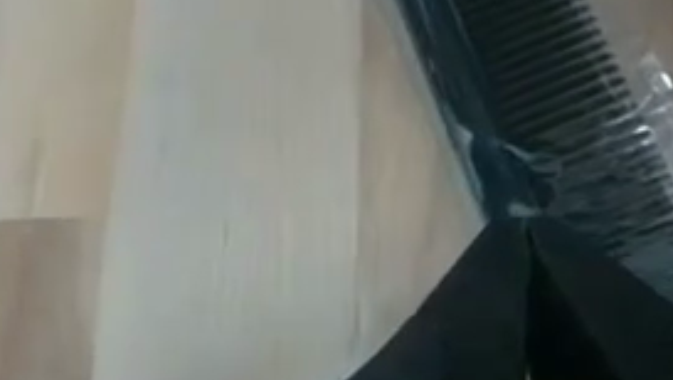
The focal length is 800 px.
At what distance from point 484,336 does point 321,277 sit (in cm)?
6.4

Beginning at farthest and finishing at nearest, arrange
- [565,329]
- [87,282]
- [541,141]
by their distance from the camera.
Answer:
[87,282], [541,141], [565,329]

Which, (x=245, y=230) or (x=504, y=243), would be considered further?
(x=245, y=230)

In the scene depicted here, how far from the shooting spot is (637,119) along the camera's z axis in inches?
4.74

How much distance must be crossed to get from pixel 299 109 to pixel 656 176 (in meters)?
0.061

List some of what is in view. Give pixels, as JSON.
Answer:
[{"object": "clear wrapper", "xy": [560, 90]}]

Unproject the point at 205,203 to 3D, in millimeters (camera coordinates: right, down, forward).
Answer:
(-22, 2, 142)

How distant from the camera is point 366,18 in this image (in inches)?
5.51

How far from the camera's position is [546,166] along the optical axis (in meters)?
0.122

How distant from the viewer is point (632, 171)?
0.390 ft

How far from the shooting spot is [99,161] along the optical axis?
15.0 centimetres

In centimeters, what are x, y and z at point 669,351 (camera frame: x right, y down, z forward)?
(2.8, 1.4, 6.6)

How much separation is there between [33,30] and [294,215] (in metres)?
0.065

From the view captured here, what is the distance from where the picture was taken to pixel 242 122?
0.469 feet

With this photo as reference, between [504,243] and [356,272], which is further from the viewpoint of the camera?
[356,272]

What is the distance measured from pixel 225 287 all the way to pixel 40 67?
57 mm

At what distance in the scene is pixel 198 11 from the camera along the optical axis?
0.150m

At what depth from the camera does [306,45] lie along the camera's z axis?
14.2 cm
